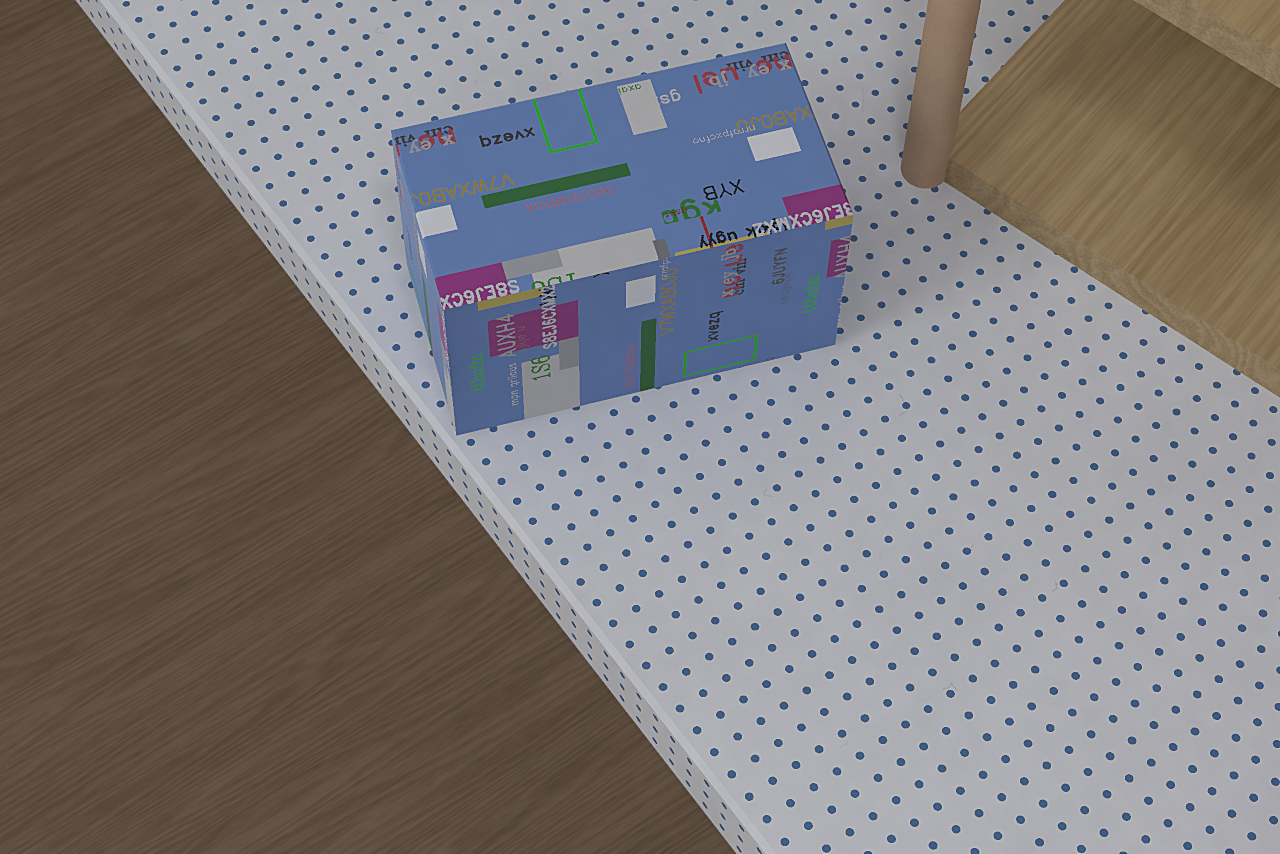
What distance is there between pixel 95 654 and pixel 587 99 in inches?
43.27

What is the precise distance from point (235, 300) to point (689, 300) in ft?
3.937

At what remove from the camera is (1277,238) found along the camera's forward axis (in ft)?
2.779

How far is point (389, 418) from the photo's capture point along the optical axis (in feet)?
6.233

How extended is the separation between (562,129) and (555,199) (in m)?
0.026

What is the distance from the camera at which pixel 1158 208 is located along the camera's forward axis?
853 millimetres

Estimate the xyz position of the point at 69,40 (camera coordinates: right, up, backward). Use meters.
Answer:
(-0.449, 0.304, -2.068)

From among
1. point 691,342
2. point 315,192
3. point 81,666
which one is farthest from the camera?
point 81,666

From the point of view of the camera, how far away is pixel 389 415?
1901mm

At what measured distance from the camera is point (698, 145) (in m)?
0.788

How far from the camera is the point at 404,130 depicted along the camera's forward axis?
790mm

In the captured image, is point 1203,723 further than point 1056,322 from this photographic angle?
No

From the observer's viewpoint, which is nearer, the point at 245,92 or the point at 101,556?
the point at 245,92

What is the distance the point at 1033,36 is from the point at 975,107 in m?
0.037

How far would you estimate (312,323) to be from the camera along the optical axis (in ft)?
6.363

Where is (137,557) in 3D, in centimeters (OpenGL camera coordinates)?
(-35.2, -9.1, -184.1)

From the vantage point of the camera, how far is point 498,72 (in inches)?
35.21
